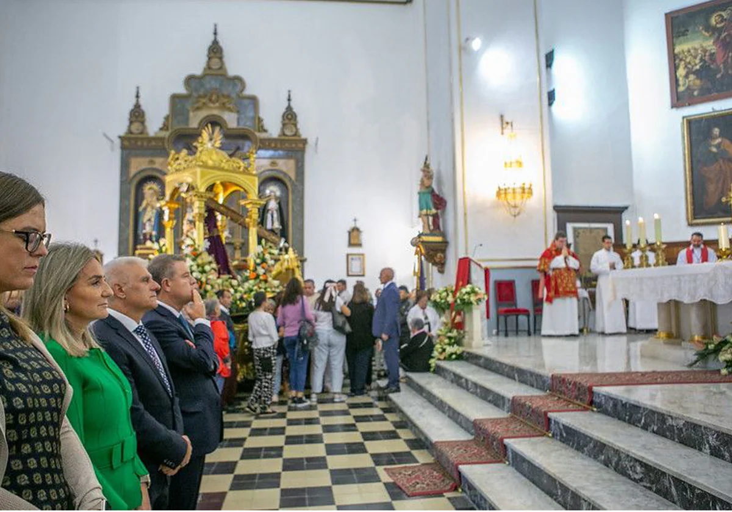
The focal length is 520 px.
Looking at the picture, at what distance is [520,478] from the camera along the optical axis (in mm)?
3643

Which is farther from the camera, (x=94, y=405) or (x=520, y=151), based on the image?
(x=520, y=151)

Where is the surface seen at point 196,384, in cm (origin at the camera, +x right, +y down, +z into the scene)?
(-88, 67, 272)

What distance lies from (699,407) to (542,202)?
7.64 metres

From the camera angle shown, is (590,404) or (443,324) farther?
(443,324)

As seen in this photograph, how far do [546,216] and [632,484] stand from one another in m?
8.18

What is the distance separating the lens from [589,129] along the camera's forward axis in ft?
40.2

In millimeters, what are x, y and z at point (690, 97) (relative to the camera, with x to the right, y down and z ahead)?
(7203, -3517, 11656)

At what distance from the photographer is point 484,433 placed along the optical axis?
14.6ft

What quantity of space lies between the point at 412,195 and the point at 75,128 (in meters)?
8.91

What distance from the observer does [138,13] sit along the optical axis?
46.0 ft

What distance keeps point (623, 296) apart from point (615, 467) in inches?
148

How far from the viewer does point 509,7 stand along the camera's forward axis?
10.9m

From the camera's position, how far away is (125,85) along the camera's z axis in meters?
13.8

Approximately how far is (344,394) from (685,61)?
34.7 feet

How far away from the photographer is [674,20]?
1190 centimetres

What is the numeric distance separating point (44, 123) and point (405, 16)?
10.0m

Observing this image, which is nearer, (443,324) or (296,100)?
(443,324)

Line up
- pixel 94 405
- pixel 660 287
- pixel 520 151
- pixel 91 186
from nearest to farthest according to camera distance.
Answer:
pixel 94 405 < pixel 660 287 < pixel 520 151 < pixel 91 186

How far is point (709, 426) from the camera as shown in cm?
290

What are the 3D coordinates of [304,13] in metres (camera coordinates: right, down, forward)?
(-1.72, -6.74, 14.55)

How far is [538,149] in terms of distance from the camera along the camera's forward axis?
10.6 metres

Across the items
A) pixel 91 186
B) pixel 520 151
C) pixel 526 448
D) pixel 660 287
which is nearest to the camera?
pixel 526 448
